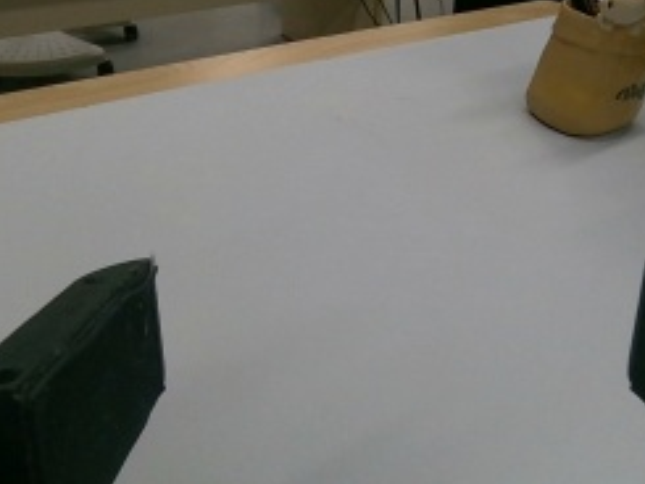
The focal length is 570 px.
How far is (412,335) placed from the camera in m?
0.250

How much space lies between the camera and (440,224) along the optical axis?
12.39 inches

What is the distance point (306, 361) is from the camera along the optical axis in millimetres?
238

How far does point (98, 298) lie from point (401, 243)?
23.0 cm

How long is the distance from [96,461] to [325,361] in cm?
16.6

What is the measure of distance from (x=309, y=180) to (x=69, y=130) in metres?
0.168

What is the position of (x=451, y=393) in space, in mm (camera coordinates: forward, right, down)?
(226, 52, 61)

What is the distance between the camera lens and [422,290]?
0.896ft

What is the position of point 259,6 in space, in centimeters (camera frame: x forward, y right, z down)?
(244.3, -26.6, -99.6)

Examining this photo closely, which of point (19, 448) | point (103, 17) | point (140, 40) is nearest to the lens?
point (19, 448)

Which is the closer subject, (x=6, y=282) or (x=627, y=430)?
(x=627, y=430)

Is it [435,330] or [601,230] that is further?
[601,230]

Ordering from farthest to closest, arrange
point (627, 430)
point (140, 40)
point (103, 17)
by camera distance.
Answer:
point (140, 40) → point (103, 17) → point (627, 430)

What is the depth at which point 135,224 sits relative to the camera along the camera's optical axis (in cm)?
30.7

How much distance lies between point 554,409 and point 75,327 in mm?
200

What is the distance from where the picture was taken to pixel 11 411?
61 mm

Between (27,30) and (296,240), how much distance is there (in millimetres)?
1300

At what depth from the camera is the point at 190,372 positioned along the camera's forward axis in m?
0.232

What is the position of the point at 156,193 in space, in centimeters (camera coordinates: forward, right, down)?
(33.0, -9.5, -2.8)

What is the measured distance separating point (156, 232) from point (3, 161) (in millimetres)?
124

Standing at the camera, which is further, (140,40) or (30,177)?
(140,40)

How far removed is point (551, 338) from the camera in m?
0.251

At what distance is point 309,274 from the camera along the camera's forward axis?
28.0 centimetres
